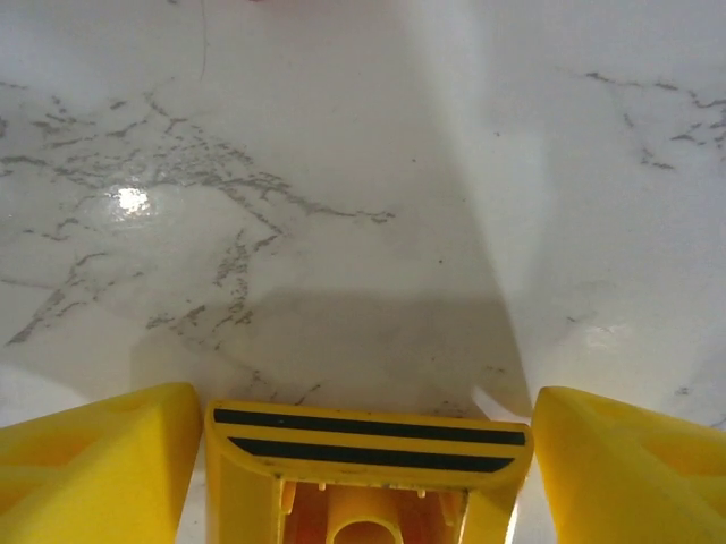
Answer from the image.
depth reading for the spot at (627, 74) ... 3.0 inches
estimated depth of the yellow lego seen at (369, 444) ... 3.1 inches
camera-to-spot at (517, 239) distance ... 3.3 inches
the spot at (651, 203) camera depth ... 3.2 inches
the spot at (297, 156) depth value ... 3.1 inches
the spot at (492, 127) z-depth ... 3.1 inches
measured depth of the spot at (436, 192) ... 3.2 inches
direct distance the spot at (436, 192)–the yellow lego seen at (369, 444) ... 1.9 inches
